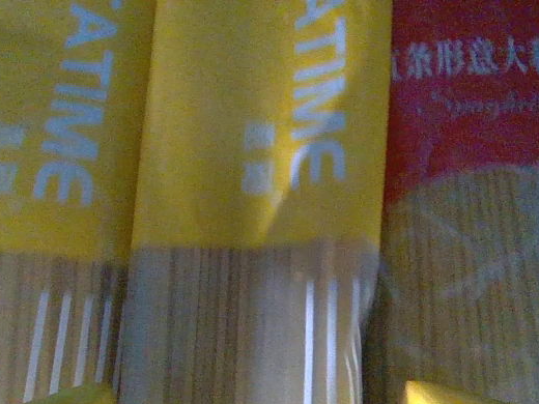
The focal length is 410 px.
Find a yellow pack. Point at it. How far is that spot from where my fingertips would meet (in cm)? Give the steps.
Where the fingertips would meet: at (257, 403), depth ~ 9.3 cm
Yellow pack: at (264, 142), depth ~ 11.3 cm
Ahead = object depth - fingertip depth = 11.3 - 9.3 = 2.0 cm
Right of the fingertips ~ 0.2 cm
Down from the fingertips ~ -6.5 cm
Distance = sqrt(ahead**2 + right**2 + down**2) = sqrt(2.0**2 + 0.2**2 + (-6.5)**2) = 6.8 cm
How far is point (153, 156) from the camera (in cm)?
11.7
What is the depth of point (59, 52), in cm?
12.9
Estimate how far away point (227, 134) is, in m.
0.12
